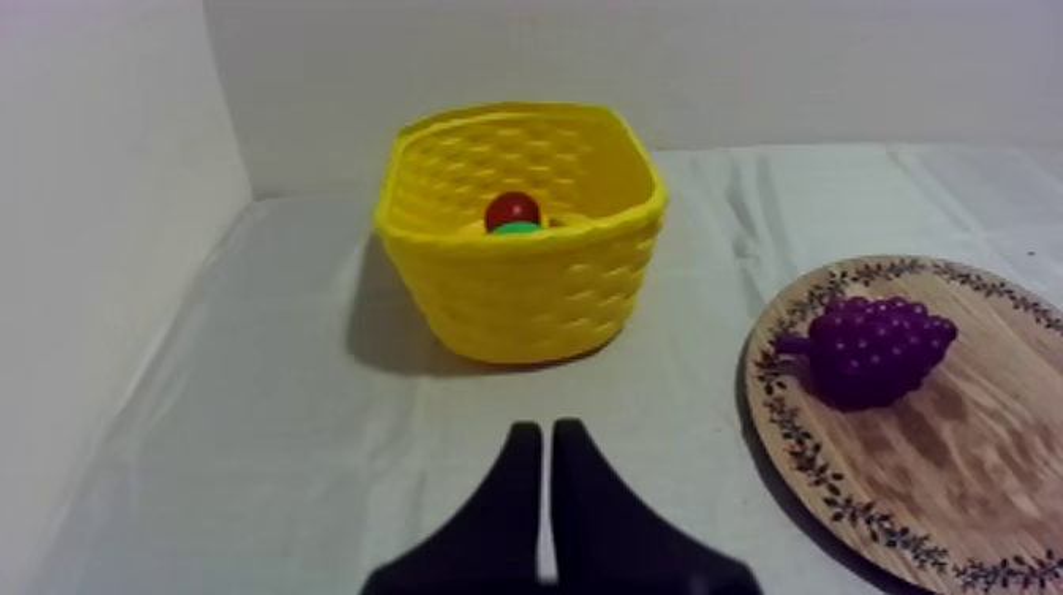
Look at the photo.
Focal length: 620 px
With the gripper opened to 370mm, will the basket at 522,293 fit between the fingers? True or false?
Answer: True
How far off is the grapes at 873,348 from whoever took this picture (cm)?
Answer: 34.1
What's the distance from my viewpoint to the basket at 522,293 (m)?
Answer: 0.379
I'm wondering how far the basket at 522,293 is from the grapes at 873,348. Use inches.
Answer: 8.9
